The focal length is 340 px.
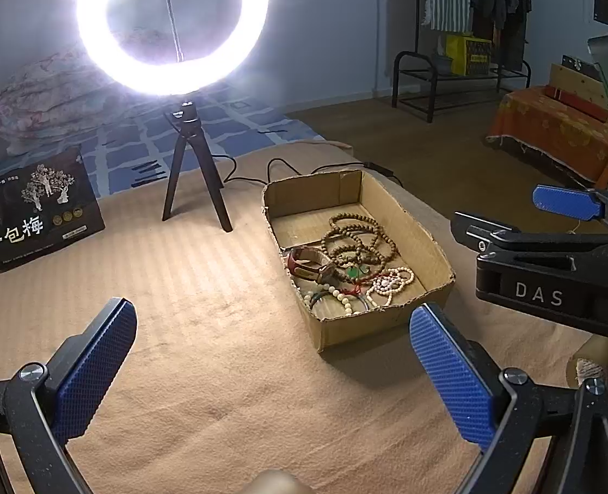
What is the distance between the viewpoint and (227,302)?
1.304 feet

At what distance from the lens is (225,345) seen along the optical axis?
1.150 ft

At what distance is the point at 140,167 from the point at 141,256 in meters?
0.355

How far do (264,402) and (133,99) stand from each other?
111.5cm

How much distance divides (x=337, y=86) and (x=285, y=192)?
1.747m

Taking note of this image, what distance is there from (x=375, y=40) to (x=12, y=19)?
6.928 feet

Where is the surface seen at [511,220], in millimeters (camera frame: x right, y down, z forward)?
(755, -73, 1049)

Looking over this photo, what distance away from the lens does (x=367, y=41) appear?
1.851 metres

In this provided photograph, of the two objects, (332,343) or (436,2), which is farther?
(436,2)

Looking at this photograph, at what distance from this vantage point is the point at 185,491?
8.82 inches

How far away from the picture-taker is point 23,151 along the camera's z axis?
2.716 ft

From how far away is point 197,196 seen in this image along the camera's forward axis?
0.585 metres

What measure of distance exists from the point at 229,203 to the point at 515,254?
50.6 cm

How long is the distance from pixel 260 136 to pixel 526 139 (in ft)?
4.393

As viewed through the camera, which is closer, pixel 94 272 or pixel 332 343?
pixel 332 343

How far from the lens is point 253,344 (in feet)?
1.158

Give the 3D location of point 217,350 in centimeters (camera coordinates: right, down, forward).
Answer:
(-9.0, 11.4, 34.5)

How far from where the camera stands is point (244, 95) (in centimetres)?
116.0

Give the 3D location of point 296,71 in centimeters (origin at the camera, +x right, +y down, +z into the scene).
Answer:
(-2.5, -101.5, 176.6)

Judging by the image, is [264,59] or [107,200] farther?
[264,59]

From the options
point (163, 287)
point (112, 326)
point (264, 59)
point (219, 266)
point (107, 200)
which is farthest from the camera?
point (264, 59)

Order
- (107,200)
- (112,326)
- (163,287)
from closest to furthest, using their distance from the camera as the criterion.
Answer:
(112,326)
(163,287)
(107,200)

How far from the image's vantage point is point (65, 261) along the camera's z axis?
1.442ft
